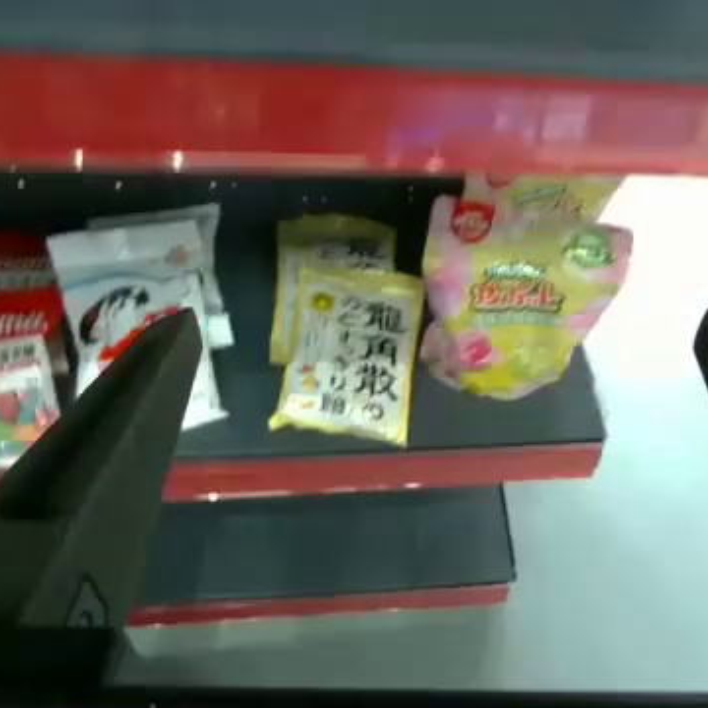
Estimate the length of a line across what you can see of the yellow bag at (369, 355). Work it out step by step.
Physical span: about 11.6 cm
Edge pixels: (298, 345), (413, 361)
Apparent span = sqrt((413 - 298)^2 + (361 - 345)^2) = 116 px
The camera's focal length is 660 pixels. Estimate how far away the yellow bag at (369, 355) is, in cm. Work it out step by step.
Distance from the camera = focal length * physical span / apparent span = 660 * 11.6 / 116 = 66.0 cm
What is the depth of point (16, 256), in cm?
69.2
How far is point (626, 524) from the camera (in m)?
1.216
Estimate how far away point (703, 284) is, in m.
1.524
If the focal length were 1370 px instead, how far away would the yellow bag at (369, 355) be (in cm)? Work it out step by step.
Distance from the camera = focal length * physical span / apparent span = 1370 * 11.6 / 116 = 137.0 cm
